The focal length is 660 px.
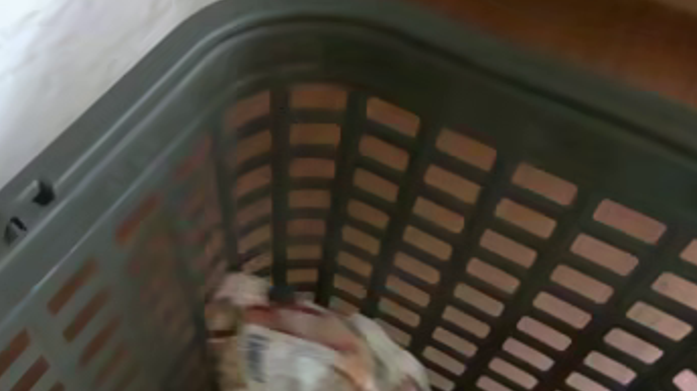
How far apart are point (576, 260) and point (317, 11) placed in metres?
0.152

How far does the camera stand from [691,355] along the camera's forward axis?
29.5 cm

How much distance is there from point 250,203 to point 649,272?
0.586 feet

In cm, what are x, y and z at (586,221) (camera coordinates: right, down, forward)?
(9.4, 1.1, 27.6)

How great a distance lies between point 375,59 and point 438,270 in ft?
0.391

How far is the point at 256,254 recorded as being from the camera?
1.170 ft

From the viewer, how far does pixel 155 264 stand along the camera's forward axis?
0.275 metres

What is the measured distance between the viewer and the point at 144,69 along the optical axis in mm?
248

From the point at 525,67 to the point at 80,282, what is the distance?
184 millimetres

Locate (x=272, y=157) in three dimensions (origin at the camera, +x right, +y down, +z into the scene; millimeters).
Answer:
(-37, -18, 312)

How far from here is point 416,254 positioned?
1.106ft

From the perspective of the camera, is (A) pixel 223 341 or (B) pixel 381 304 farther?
(B) pixel 381 304

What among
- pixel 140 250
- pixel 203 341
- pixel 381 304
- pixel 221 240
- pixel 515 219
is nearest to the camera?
pixel 140 250

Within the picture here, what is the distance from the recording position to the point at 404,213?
0.321 m

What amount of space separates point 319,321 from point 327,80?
130 millimetres

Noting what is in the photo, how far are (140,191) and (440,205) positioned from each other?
5.34 inches

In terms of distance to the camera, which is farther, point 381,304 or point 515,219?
point 381,304

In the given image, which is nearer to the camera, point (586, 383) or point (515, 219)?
point (515, 219)

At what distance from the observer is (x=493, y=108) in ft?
0.859

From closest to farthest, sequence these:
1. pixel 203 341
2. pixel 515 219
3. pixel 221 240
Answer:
pixel 515 219 → pixel 221 240 → pixel 203 341

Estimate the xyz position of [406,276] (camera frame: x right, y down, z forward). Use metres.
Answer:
(0.029, 0.043, 0.352)

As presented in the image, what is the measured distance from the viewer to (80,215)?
22.4 cm

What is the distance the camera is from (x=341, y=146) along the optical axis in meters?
0.308
